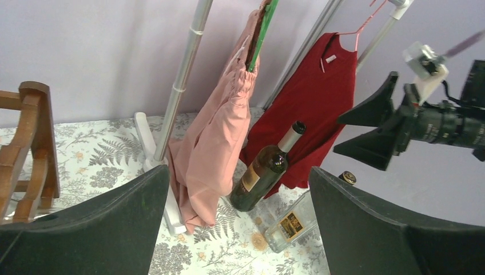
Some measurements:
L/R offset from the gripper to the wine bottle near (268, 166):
0.06 m to the right
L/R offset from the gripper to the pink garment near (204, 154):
0.06 m to the left
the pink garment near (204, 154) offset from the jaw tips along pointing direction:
0.16 m
